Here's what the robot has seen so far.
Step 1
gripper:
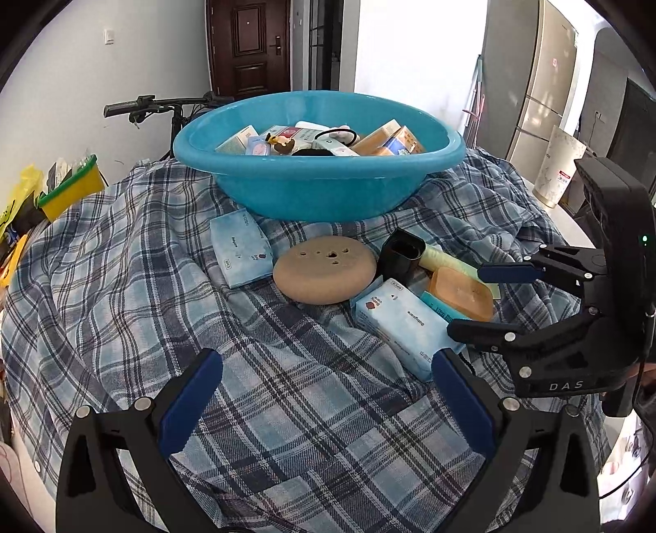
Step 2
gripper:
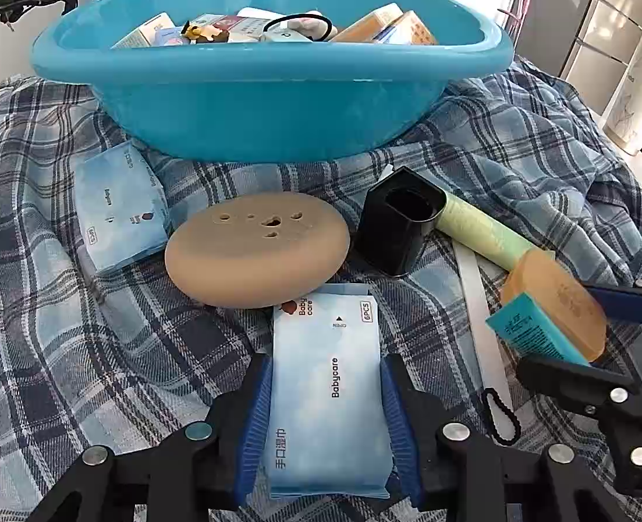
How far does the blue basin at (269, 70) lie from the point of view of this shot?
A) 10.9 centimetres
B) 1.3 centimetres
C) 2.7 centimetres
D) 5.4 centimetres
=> A
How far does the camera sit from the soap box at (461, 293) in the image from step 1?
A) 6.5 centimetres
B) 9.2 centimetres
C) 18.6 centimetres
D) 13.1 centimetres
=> C
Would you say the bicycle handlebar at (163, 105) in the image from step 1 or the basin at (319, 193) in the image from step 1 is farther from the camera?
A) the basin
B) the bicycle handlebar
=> B
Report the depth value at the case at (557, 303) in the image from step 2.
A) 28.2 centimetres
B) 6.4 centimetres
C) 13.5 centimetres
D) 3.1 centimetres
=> C
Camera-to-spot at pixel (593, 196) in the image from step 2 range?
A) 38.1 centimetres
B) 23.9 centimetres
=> B
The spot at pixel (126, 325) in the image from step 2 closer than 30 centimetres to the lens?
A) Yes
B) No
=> A
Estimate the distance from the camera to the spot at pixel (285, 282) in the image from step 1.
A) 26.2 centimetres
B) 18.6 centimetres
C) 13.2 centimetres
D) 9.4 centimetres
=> B
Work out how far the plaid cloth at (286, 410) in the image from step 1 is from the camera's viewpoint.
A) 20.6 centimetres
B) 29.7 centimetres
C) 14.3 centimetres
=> C
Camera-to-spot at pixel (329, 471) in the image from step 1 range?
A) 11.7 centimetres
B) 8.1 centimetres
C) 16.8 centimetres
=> A
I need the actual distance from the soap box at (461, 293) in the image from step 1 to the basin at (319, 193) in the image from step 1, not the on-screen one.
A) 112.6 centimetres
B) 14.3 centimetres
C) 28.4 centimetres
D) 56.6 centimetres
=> B
